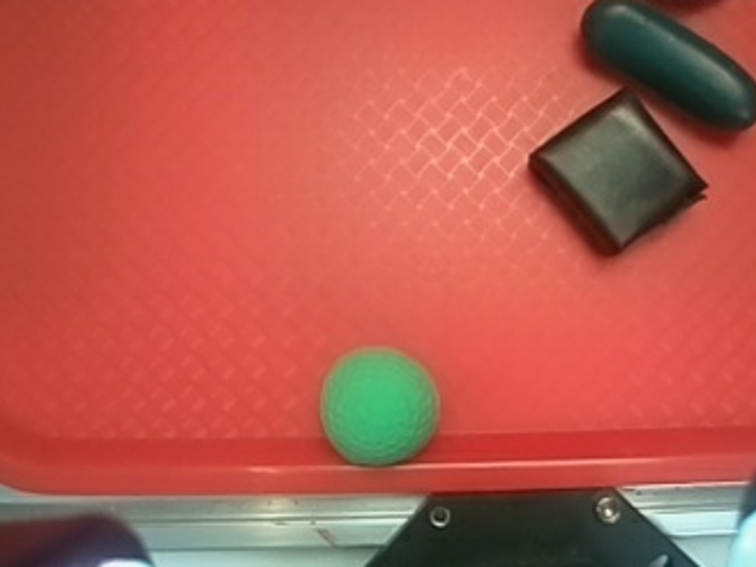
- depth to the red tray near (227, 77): 28.9 cm
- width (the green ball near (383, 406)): 4.0 cm
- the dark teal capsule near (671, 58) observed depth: 27.1 cm
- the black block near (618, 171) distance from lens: 26.8 cm
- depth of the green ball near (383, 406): 24.8 cm
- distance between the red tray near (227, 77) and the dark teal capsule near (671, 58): 16.7 cm
